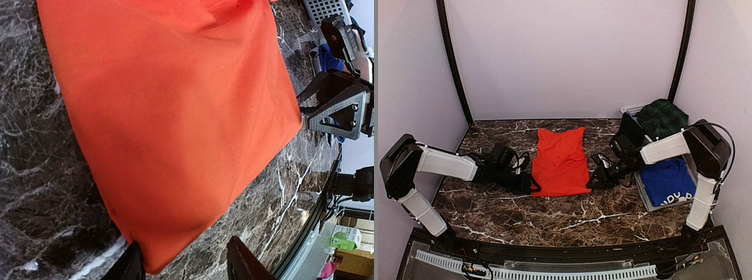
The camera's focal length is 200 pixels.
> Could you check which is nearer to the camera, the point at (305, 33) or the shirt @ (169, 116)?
Looking at the point at (305, 33) and the shirt @ (169, 116), what sits nearer the lens is the shirt @ (169, 116).
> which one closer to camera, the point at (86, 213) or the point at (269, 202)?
Between the point at (86, 213) and the point at (269, 202), the one more in the foreground is the point at (86, 213).
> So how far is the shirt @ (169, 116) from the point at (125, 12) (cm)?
The actual distance between the shirt @ (169, 116) and the point at (125, 12) is close to 5.5 cm.
